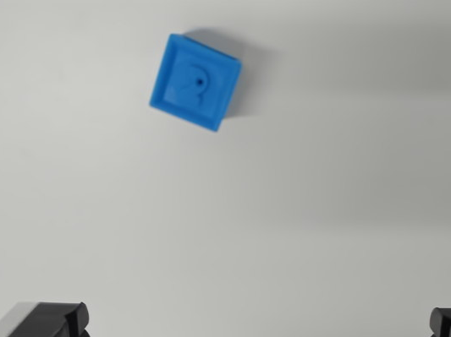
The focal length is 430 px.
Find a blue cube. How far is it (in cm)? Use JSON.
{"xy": [198, 76], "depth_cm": 31.3}
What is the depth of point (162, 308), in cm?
43.4
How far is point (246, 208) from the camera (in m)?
0.401
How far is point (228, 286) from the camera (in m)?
0.429
